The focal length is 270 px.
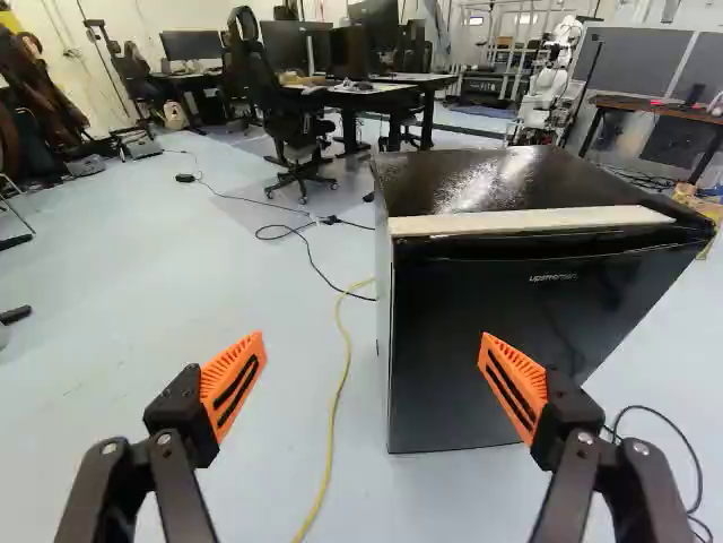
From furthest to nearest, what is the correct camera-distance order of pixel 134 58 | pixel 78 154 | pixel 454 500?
pixel 134 58 → pixel 78 154 → pixel 454 500

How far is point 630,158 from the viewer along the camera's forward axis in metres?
2.605

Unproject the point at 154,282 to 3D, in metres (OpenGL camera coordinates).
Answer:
(-1.268, 0.014, -1.537)

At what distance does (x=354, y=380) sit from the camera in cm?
105.9

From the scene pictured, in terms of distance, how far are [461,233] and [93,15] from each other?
5.890 meters

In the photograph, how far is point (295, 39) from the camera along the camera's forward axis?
6.425ft

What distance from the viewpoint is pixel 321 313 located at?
52.23 inches

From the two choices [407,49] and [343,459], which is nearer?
[343,459]

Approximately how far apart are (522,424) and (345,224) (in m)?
1.949

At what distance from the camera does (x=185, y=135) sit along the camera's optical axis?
4268 millimetres

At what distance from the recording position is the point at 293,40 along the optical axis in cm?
194.4

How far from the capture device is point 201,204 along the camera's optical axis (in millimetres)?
2296

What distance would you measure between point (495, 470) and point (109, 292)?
2.045 metres

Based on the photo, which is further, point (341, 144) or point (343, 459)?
point (341, 144)

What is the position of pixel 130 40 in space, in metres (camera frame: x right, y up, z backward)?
(-3.427, 3.442, -3.570)

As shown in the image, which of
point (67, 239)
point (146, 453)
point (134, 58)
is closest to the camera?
point (146, 453)

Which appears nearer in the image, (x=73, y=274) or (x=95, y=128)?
(x=73, y=274)

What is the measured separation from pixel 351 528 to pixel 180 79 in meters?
5.285

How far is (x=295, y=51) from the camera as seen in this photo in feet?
6.653

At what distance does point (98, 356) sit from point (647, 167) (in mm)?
4349

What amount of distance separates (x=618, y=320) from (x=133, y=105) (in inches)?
264.45

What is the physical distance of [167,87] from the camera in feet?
13.886

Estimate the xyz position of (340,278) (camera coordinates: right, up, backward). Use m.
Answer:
(-0.186, 0.031, -1.520)
